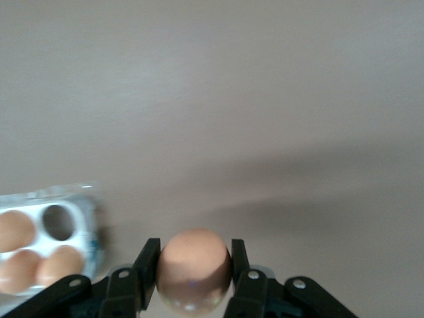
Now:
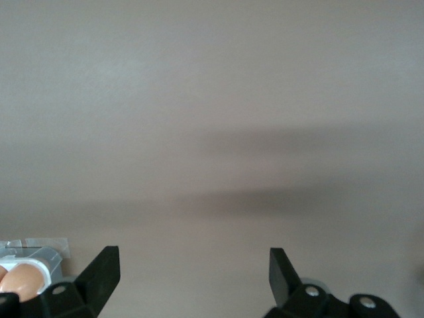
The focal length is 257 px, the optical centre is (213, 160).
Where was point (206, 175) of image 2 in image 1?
[252, 81]
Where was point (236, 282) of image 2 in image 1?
[301, 212]
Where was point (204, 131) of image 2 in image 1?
[245, 28]
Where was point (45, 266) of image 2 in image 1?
[78, 207]
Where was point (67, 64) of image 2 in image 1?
out of view
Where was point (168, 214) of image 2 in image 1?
[213, 135]
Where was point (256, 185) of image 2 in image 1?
[311, 85]
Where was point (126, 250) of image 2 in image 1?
[167, 187]
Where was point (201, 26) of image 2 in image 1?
out of view
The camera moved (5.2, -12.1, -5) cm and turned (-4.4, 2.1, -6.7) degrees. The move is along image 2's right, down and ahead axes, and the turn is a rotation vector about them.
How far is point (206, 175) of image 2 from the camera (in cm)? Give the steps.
Same point in image 1: (252, 81)
Lens distortion: small
Corrected for the turn = (252, 81) rotated by (4.4, -2.1, 6.7) degrees = (254, 64)
Parallax in y = 64 − 175 = -111 px
Pixels from centre = 64 − 160 = -96 px
Depth = (focal length × move down − pixels from centre × move ahead) ÷ parallax = (257 × (-12.1) − (-96) × (-5)) ÷ (-111) = (-3109.7 − 480) ÷ (-111) = -3589.7 ÷ (-111) = 32.3 cm
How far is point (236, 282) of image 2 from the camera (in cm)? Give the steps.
Same point in image 1: (301, 212)
Lens distortion: small
Corrected for the turn = (301, 212) rotated by (4.4, -2.1, 6.7) degrees = (284, 200)
Parallax in y = 200 − 282 = -82 px
Pixels from centre = 200 − 160 = 40 px
Depth = (focal length × move down − pixels from centre × move ahead) ÷ parallax = (257 × (-12.1) − 40 × (-5)) ÷ (-82) = (-3109.7 − (-200)) ÷ (-82) = -2909.7 ÷ (-82) = 35.5 cm
